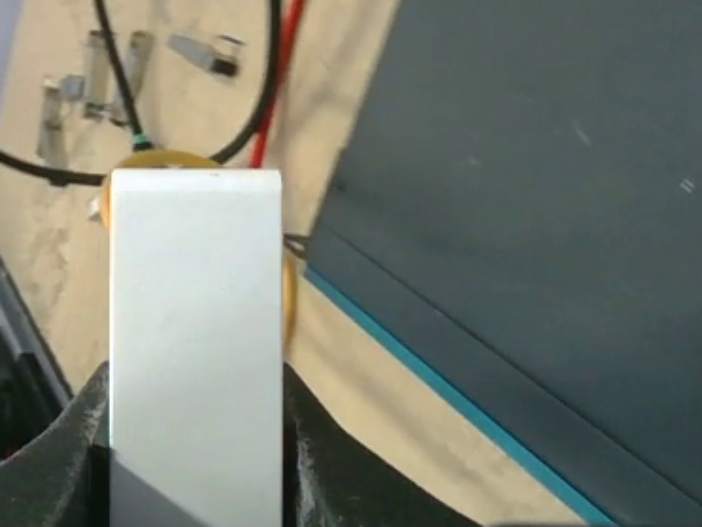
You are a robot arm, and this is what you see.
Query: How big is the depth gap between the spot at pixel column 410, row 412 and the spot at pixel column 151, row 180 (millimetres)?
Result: about 199 mm
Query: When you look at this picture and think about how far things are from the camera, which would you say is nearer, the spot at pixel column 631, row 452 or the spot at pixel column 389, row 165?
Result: the spot at pixel column 631, row 452
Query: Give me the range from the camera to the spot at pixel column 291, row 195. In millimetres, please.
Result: about 366 mm
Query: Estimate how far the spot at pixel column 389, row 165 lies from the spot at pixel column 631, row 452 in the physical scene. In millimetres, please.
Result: about 109 mm
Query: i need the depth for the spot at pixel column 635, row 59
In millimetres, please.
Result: about 200 mm
